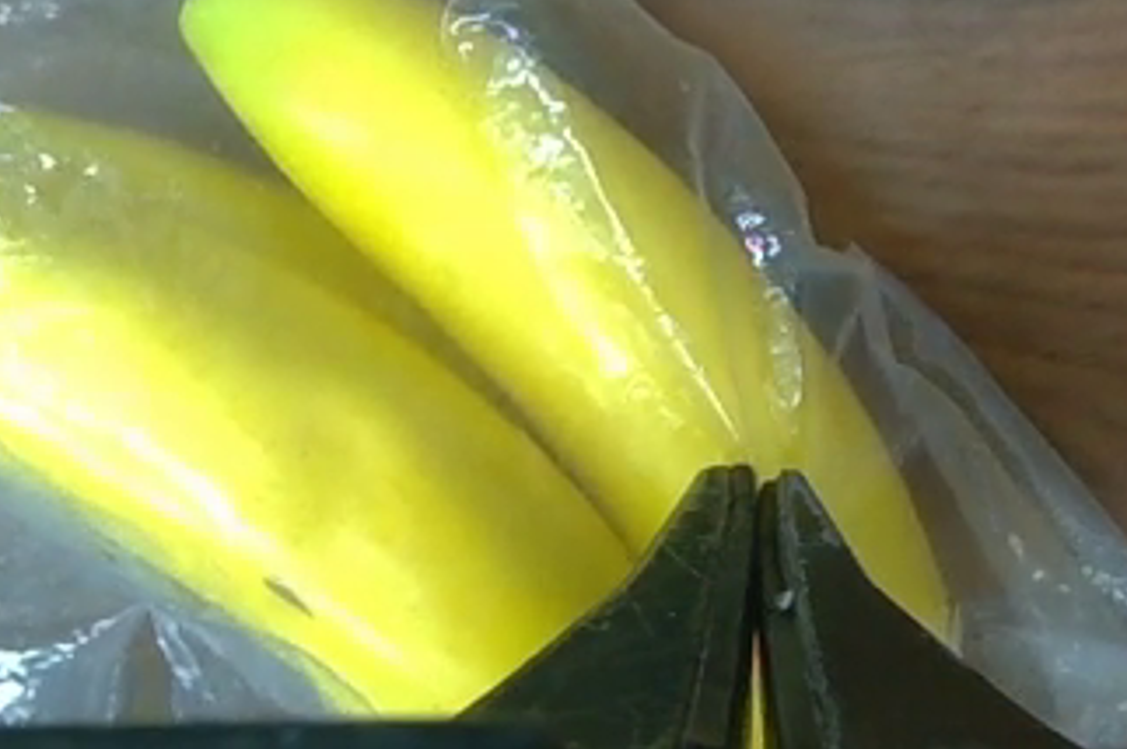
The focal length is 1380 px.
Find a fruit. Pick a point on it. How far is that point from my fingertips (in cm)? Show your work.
Where the fingertips would meet: pixel (753, 495), depth ~ 14.9 cm
Fruit: pixel (103, 316), depth ~ 13.5 cm
Forward = object depth - fingertip depth = 13.5 - 14.9 = -1.4 cm
Right of the fingertips ~ -6.4 cm
Down from the fingertips ~ -1.9 cm
Total distance = sqrt(forward**2 + right**2 + down**2) = sqrt((-1.4)**2 + (-6.4)**2 + (-1.9)**2) = 6.8 cm
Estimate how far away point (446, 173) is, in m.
0.15
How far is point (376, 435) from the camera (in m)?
0.14
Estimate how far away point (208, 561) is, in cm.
13.6
